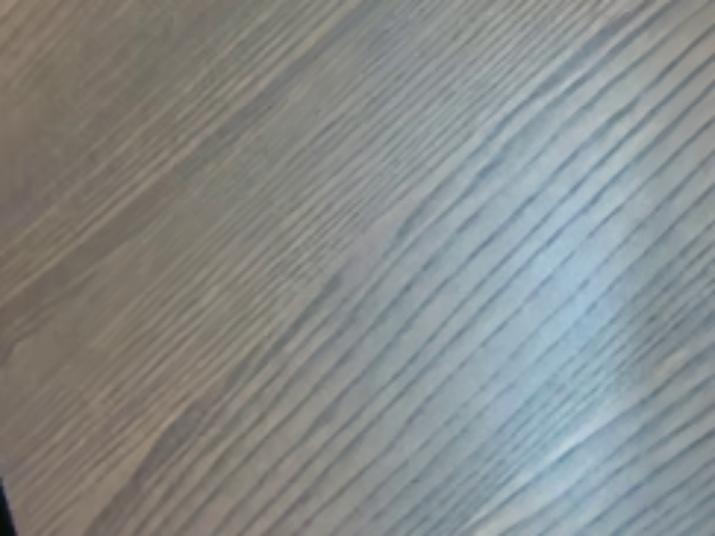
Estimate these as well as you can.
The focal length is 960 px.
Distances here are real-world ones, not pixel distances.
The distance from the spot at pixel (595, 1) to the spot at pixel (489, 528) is 23.2 cm.
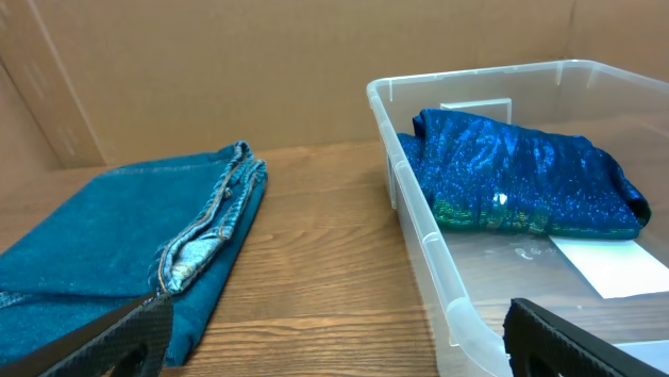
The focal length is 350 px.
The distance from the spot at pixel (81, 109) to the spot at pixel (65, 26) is 13.4 cm.
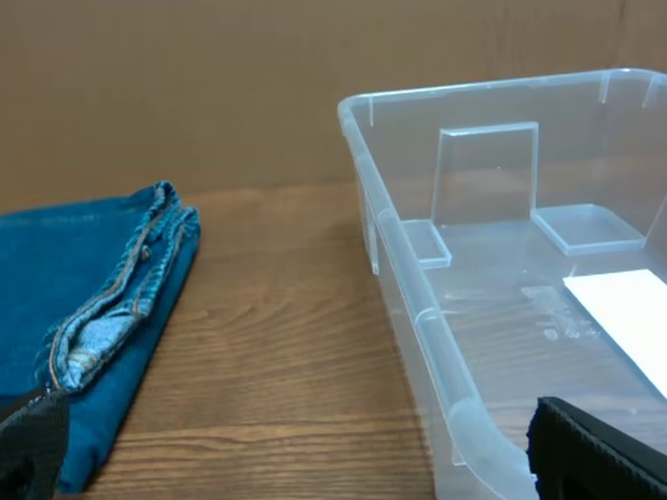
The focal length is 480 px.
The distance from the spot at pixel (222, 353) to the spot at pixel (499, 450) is 26.4 cm.
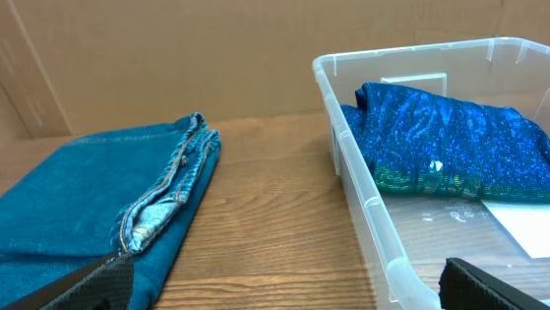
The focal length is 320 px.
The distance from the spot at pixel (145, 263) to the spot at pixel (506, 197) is 36.1 cm.
